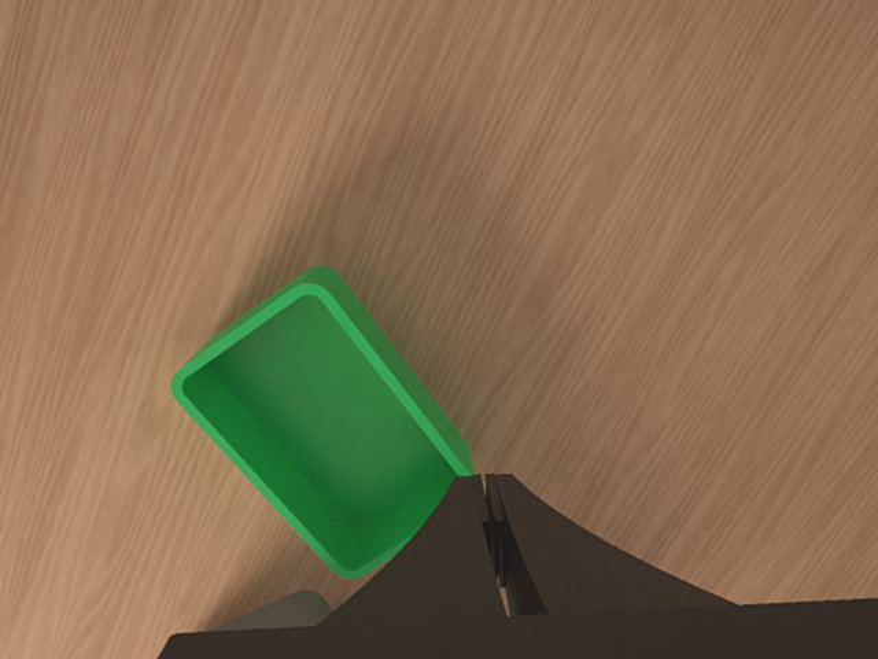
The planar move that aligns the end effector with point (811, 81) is 15.5cm to the right and 11.4cm up.
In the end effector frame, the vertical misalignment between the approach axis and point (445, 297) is 2.0cm up.
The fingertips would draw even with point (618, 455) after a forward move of 16.2cm.
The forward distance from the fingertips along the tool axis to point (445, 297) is 15.3cm.
